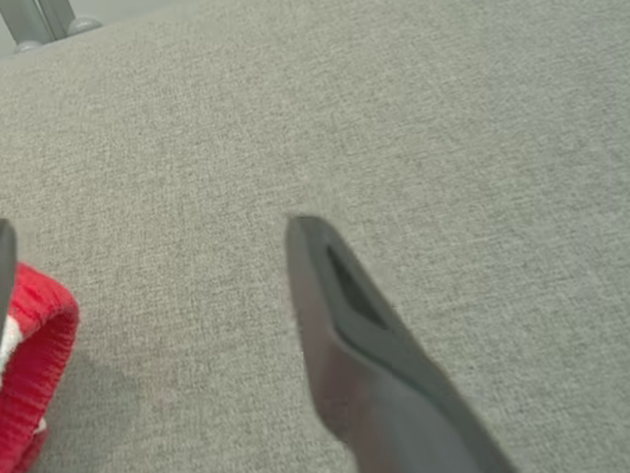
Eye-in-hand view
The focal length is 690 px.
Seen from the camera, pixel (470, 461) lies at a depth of 0.076 m.
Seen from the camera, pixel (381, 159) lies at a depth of 0.250 m.
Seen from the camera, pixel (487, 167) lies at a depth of 0.243 m.
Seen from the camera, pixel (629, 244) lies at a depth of 0.218 m.
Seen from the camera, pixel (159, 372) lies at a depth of 0.197 m.
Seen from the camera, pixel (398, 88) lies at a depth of 0.279 m.
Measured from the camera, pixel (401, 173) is 0.244 m away.
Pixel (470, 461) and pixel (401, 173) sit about 0.174 m from each other.
